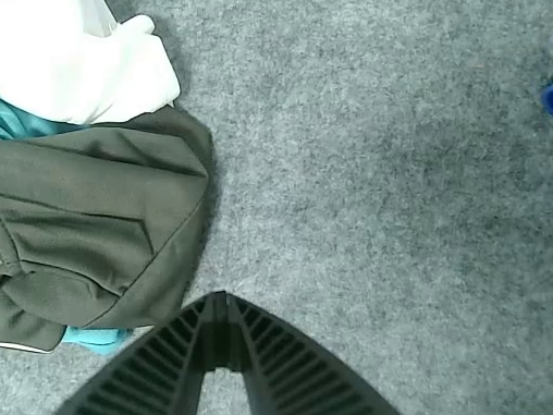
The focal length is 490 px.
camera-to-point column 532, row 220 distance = 239 mm
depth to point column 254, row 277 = 246 mm
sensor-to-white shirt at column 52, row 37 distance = 215 mm
